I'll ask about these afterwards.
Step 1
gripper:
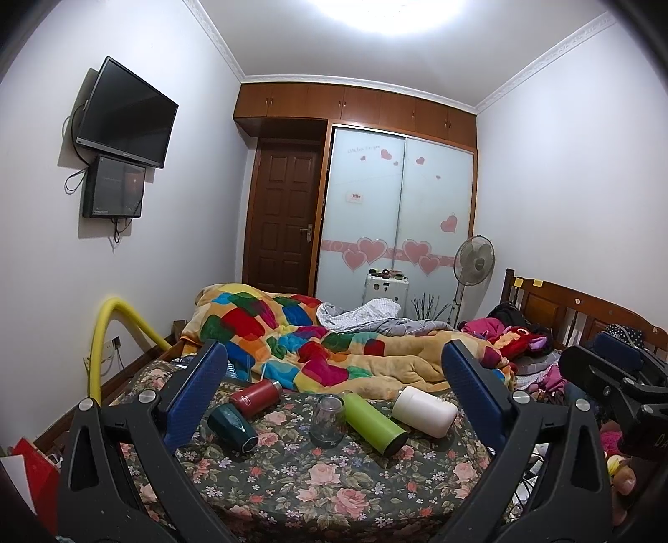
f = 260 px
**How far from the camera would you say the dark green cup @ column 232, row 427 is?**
0.37 m.

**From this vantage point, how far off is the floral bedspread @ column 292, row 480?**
0.33 m.

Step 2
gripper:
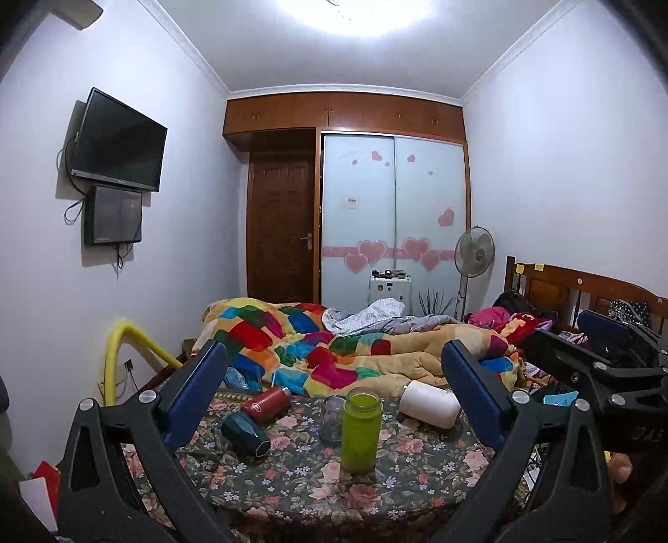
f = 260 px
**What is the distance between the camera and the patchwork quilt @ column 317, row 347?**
1.01 m.

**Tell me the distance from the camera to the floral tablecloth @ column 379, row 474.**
0.35 m.

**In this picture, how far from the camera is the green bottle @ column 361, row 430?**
0.33 m.

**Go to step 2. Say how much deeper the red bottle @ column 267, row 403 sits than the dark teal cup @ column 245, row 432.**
0.11 m.

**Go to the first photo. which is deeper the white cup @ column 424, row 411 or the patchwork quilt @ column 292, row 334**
The patchwork quilt.

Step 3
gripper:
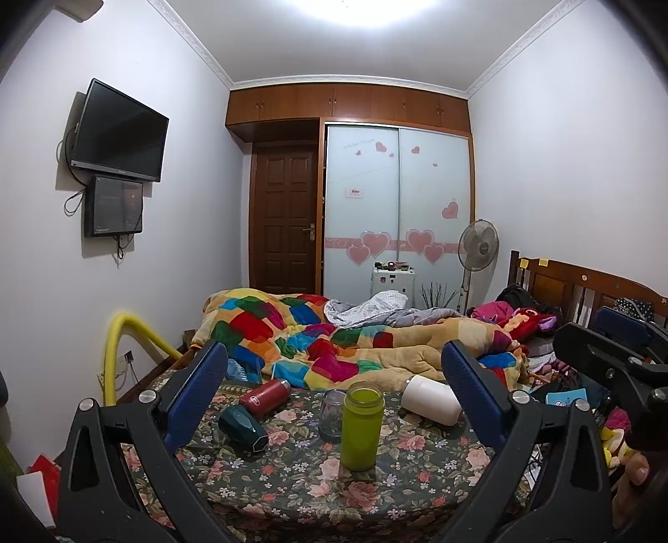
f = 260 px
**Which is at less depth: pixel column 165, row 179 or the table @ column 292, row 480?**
The table @ column 292, row 480.

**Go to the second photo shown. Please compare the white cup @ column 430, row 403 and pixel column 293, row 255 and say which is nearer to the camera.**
The white cup @ column 430, row 403.

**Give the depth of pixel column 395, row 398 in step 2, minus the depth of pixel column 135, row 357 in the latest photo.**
-0.55 m.

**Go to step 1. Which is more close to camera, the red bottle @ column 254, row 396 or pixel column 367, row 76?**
The red bottle @ column 254, row 396.

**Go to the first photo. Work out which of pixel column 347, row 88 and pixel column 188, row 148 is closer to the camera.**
Pixel column 188, row 148.

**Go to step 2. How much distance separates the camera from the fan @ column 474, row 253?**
1.87 m.

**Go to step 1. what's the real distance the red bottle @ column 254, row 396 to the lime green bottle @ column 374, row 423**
0.25 m.

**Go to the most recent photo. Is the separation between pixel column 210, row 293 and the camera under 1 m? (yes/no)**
No.

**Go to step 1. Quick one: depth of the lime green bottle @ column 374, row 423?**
0.43 m.

